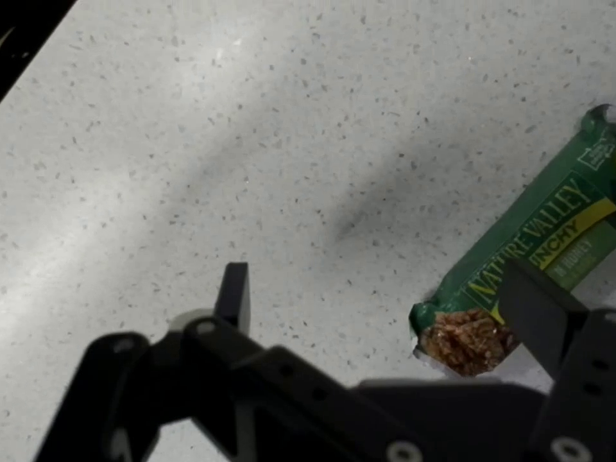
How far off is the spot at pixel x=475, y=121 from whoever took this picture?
~212 mm
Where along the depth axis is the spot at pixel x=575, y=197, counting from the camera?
~197 mm
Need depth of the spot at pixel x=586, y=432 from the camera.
~76 mm
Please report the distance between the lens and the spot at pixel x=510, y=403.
~93 mm
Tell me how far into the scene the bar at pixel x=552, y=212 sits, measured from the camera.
~198 mm
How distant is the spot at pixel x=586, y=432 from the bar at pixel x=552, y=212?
~141 mm
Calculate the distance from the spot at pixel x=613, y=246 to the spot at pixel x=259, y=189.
~152 mm
